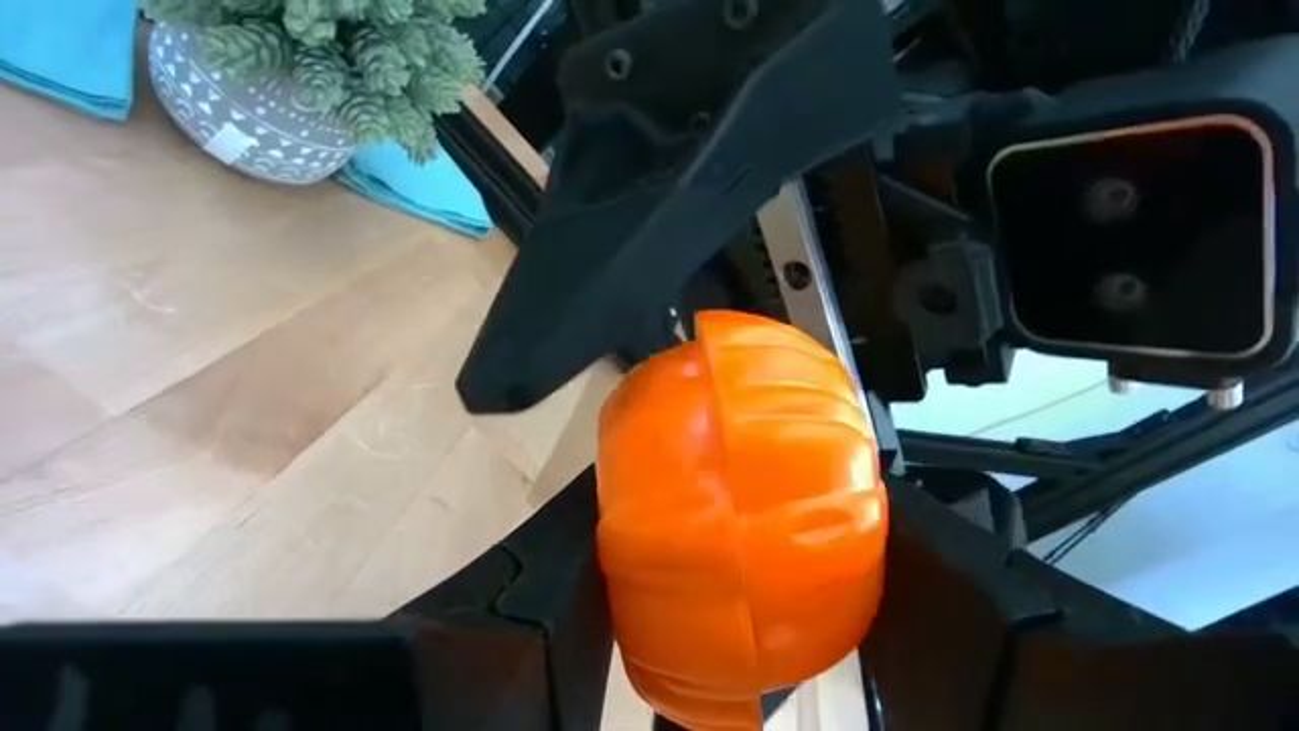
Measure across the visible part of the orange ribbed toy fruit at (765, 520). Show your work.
True size ≈ 3.5 cm
Opposite edges: (599, 520), (885, 520)
Size in the image = 885 - 599 = 286 px
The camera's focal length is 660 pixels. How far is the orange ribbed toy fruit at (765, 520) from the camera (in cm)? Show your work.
Depth = focal length · true size / size in the image = 660 · 3.5 / 286 = 8.1 cm
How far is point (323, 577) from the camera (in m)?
0.238
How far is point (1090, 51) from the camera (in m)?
0.162
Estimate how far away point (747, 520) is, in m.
0.075
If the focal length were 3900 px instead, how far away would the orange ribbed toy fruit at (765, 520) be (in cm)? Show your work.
Depth = focal length · true size / size in the image = 3900 · 3.5 / 286 = 47.7 cm
